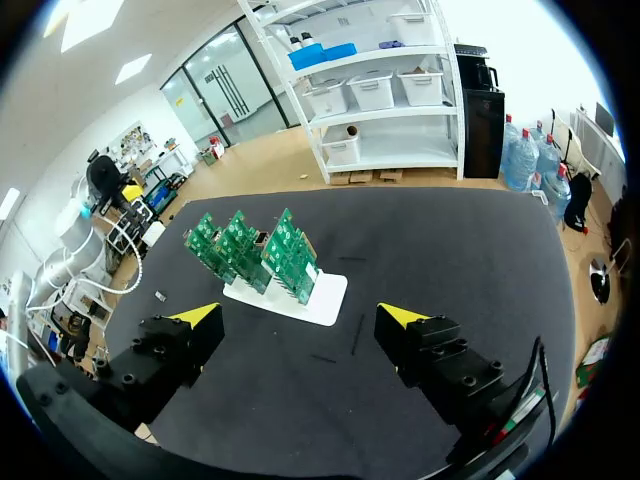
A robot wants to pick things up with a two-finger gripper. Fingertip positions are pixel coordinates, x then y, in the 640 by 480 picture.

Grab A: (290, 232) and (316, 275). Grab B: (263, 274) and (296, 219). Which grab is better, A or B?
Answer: B

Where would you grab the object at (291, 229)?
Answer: [[266, 280], [296, 216]]

